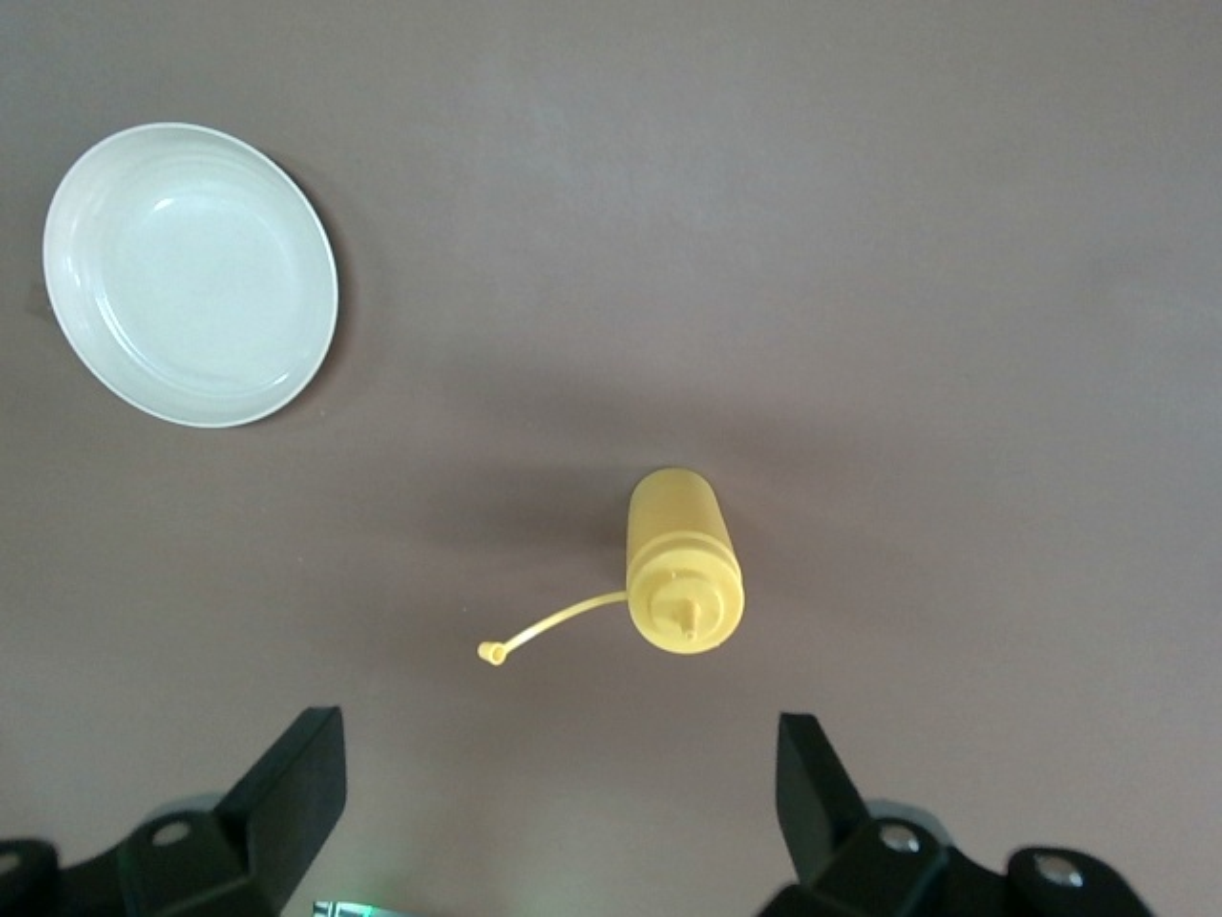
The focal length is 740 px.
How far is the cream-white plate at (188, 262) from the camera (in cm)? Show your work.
Actual size ≈ 20.0 cm
Edges: (190, 125), (190, 425)
Size in the image = 425 - 125 = 300 px
Distance from the camera = focal length × actual size / size in the image = 740 × 20.0 / 300 = 49.3 cm
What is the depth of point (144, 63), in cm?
48.5
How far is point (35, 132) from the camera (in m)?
0.497
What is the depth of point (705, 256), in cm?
50.7
